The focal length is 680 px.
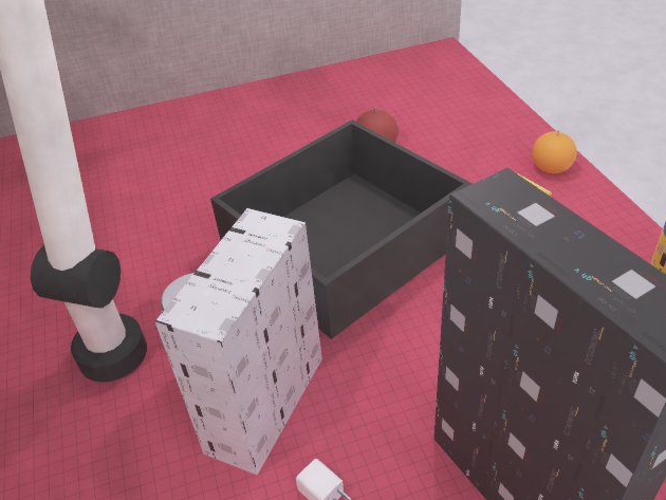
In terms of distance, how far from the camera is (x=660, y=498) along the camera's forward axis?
2.044 ft

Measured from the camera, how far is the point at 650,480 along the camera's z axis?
458mm

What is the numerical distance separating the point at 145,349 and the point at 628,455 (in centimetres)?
53.8

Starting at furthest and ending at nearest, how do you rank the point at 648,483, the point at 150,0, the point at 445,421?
the point at 150,0
the point at 445,421
the point at 648,483

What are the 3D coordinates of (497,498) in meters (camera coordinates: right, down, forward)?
(0.147, 0.222, 0.609)

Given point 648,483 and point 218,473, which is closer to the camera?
point 648,483

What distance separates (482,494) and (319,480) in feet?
0.499

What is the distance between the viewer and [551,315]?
1.401 ft

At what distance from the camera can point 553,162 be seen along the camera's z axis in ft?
3.122

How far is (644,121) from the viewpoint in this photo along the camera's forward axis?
99.04 inches

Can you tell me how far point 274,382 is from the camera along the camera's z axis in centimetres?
64.9

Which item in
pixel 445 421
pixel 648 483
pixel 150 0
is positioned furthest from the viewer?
pixel 150 0

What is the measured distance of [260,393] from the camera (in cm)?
62.5

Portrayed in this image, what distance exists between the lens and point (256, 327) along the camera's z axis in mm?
583

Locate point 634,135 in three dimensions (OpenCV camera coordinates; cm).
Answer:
(108.6, -41.1, 245.1)

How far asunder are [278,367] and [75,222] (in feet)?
0.780

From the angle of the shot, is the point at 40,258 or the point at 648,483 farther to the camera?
the point at 40,258

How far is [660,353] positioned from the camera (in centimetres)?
36.1

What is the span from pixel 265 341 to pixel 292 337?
60mm

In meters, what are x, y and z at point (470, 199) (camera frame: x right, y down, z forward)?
(0.094, -0.035, 0.465)

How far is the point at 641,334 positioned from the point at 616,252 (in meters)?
0.066

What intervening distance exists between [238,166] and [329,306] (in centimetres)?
38.3
